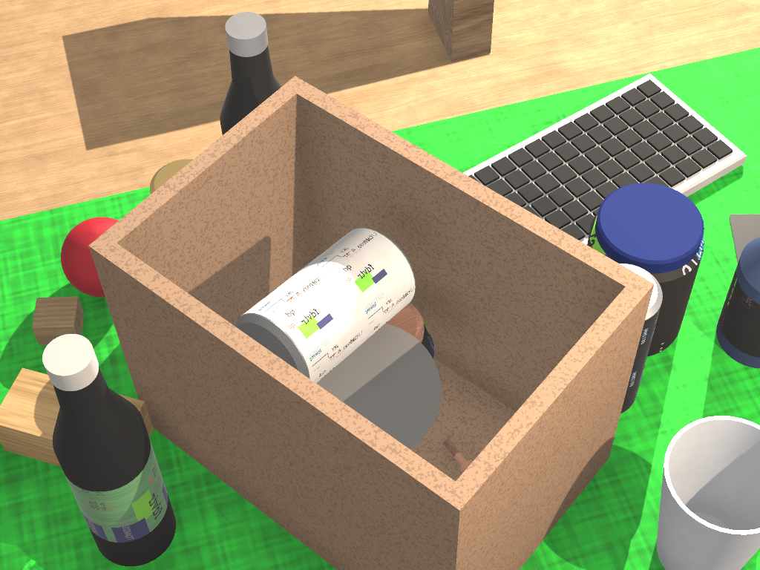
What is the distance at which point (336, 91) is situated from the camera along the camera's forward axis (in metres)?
2.478

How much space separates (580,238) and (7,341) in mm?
486

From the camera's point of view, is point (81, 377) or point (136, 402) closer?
point (81, 377)

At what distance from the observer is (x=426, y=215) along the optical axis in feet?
2.880

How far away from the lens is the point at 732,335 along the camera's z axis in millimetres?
991

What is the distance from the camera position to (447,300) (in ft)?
3.066

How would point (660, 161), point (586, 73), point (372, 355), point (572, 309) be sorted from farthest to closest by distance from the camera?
point (586, 73)
point (660, 161)
point (372, 355)
point (572, 309)

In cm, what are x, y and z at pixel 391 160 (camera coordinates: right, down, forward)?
(0.8, -8.6, 86.2)

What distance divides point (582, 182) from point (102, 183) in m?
1.428

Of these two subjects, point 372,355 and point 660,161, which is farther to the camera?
point 660,161

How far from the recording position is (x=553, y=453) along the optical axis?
0.797 meters

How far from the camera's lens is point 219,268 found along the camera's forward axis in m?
0.925

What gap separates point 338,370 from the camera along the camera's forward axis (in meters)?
0.887

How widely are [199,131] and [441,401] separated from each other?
153.8 centimetres

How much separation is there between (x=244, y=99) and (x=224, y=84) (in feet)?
5.185

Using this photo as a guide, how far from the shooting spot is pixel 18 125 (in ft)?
7.999

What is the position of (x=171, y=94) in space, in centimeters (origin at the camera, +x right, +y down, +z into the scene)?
(-41.4, -37.8, 248.1)
